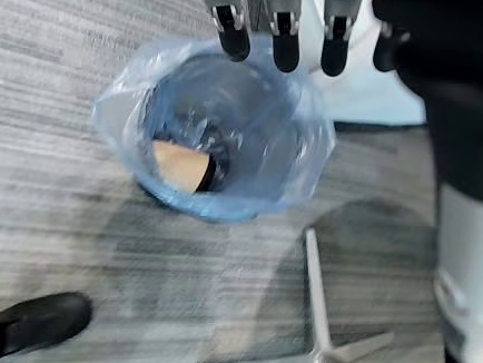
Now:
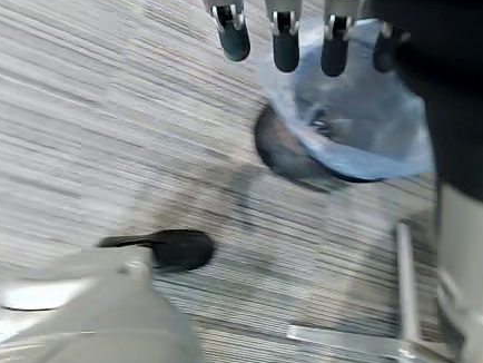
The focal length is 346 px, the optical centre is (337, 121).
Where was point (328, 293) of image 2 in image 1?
[235, 322]
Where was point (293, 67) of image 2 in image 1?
on the gripper
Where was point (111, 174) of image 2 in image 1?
out of view
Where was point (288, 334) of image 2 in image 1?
out of view
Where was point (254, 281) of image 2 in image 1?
[146, 333]
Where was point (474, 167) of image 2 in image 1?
on the gripper
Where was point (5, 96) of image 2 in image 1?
out of view
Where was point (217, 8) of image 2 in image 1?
on the gripper
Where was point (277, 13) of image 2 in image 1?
on the gripper
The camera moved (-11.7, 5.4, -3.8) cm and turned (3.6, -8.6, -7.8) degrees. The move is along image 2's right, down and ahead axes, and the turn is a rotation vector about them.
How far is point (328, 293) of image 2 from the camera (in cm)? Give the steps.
In image 1: (235, 322)
Lens distortion: small
Without the rotation = (235, 322) rotated by (-3.6, 8.6, 7.8) degrees = (259, 331)
Shift in x = 259 - 328 = -69 px
Pixels from centre = 259 - 337 = -78 px
Depth = (focal length · move right - pixels from centre · move ahead) / shift = (346 · (-11.7) - (-78) · (-3.8)) / (-69) = (-4048.2 - 296.4) / (-69) = -4344.6 / (-69) = 63.0 cm
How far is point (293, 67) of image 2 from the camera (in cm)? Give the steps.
In image 1: it moves with the camera, so can't triangulate
Depth ≈ 21.4 cm
